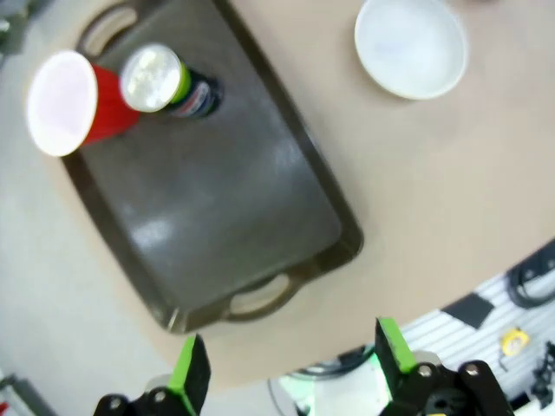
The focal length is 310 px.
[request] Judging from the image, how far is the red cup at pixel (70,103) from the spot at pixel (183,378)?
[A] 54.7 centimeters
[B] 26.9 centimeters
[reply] B
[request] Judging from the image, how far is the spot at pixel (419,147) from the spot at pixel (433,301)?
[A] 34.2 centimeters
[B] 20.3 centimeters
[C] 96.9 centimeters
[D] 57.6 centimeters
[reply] B
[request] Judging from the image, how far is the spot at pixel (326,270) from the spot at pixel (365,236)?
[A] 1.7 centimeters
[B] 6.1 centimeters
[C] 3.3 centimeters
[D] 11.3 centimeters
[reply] B
